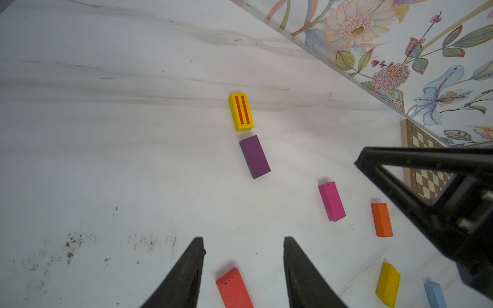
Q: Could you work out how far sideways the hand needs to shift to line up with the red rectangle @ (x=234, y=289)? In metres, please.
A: Left by 0.012 metres.
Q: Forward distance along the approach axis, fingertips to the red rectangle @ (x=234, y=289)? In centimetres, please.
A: About 5.4 centimetres.
